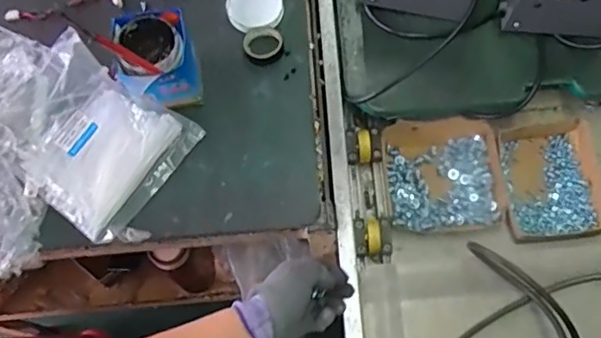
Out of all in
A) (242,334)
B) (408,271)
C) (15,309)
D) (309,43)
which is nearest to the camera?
(242,334)

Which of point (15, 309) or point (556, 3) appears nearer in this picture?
point (556, 3)

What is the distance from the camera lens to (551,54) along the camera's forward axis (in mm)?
804

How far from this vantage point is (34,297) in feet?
3.68

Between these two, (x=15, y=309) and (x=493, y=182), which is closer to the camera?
(x=493, y=182)

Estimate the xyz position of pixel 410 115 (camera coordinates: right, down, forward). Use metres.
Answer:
(0.168, -0.081, 0.815)

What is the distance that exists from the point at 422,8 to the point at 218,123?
350 mm

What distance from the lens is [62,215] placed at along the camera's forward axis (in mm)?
755

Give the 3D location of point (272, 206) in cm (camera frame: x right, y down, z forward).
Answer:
(-3.7, 5.3, 74.5)

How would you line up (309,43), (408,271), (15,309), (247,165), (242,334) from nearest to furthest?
(242,334), (408,271), (247,165), (309,43), (15,309)

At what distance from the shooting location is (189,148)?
2.560 ft

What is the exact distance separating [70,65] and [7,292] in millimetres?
565

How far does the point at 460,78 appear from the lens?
0.81m

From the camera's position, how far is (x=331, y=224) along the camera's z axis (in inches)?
28.62

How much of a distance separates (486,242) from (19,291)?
0.91 metres

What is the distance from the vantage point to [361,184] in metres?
0.80

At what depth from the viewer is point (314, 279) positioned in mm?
542

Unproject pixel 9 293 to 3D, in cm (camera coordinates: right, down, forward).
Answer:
(-57.3, 25.0, 110.3)

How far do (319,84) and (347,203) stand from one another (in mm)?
194

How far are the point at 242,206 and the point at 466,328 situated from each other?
338 millimetres

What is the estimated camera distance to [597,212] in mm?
752

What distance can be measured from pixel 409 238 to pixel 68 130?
0.50 metres

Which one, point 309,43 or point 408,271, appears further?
point 309,43
